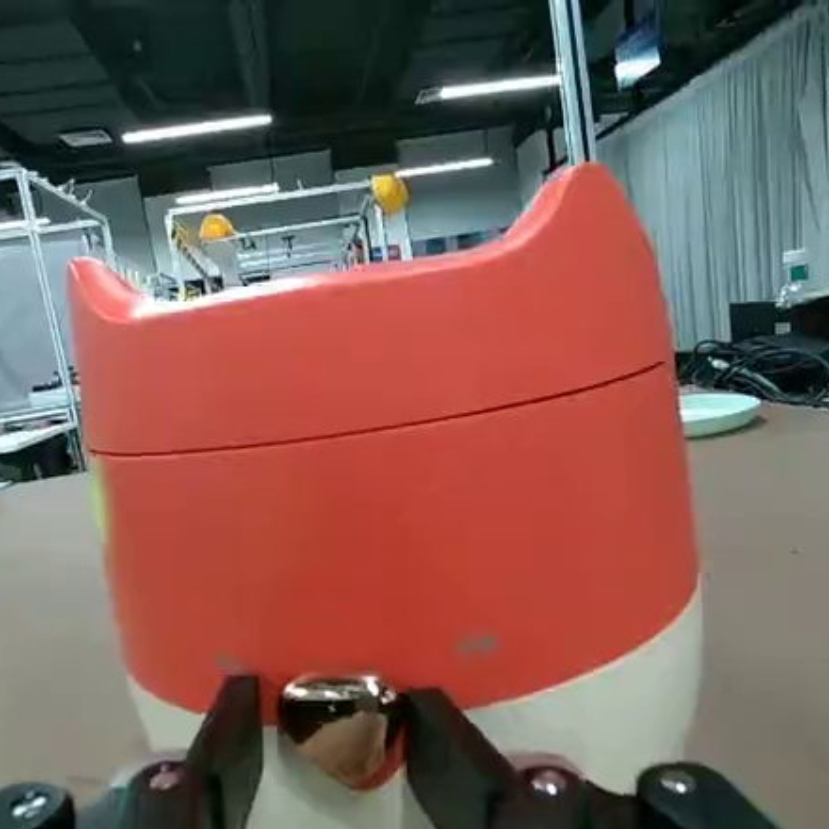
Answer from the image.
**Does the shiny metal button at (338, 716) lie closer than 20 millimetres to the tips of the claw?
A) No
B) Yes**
B) Yes

